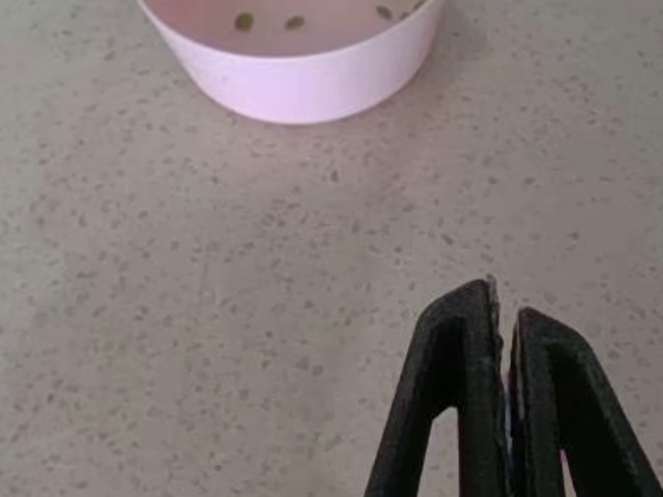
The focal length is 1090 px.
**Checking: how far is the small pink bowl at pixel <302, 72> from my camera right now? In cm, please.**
Estimated at 38.8 centimeters.

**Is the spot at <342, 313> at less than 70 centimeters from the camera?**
Yes.

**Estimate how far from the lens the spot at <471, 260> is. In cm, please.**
38.3 centimeters, roughly.

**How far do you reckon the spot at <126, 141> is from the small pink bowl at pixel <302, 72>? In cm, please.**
~8.2 centimeters

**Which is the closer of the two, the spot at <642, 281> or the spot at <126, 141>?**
The spot at <642, 281> is closer.

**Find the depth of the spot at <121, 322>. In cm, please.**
The camera is 37.8 centimeters from the spot at <121, 322>.

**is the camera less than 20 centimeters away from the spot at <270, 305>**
No.

